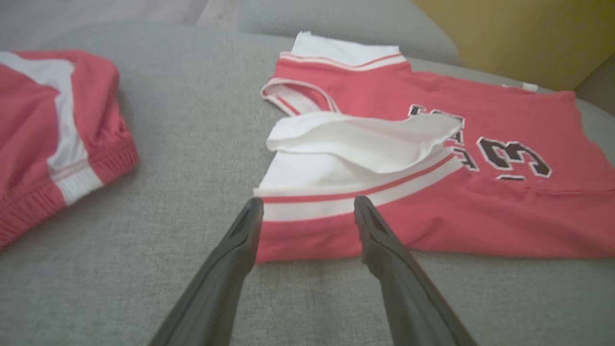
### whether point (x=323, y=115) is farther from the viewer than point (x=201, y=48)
no

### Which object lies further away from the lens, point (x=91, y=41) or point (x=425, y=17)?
point (x=425, y=17)

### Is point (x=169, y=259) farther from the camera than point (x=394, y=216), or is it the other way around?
point (x=394, y=216)

